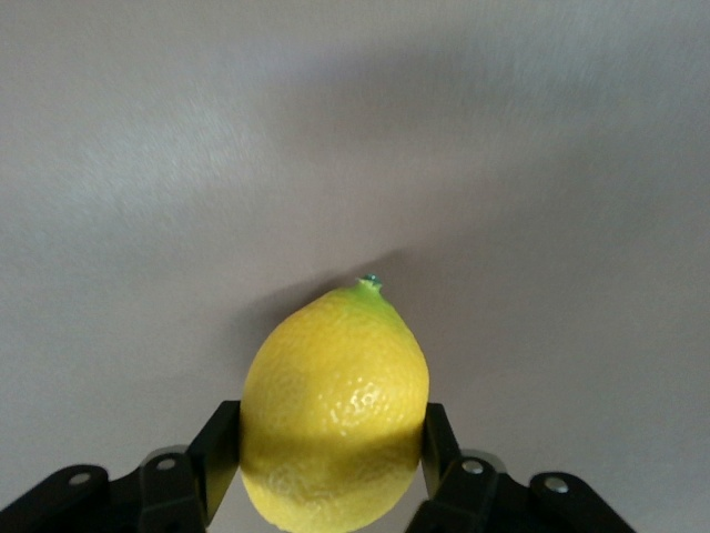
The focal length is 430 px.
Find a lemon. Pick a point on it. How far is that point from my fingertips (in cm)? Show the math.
Where the fingertips would meet: pixel (331, 434), depth ≈ 16.4 cm
Lemon: pixel (336, 394), depth ≈ 12.7 cm
Ahead = object depth - fingertip depth = 12.7 - 16.4 = -3.7 cm
Right of the fingertips ≈ 0.4 cm
Down from the fingertips ≈ -2.6 cm
Distance = √(ahead² + right² + down²) = √((-3.7)² + 0.4² + (-2.6)²) = 4.5 cm
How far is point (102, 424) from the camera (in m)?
0.19
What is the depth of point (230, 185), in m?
0.16
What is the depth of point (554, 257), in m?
0.17
